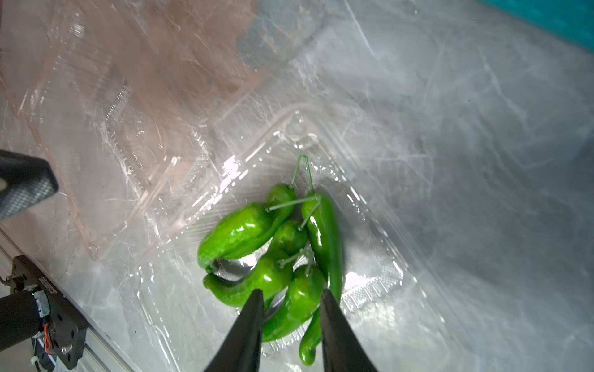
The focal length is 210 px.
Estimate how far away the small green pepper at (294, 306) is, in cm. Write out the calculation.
Physical size ≈ 1.9 cm
Edge pixels: (284, 301), (310, 316)
Apparent size = √((310 - 284)² + (316 - 301)²) = 30 px
Depth = focal length · physical size / apparent size = 210 · 1.9 / 30 = 13.3 cm
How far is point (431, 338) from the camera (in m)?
0.13
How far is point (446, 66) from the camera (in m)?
0.12
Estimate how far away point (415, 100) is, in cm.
13.0
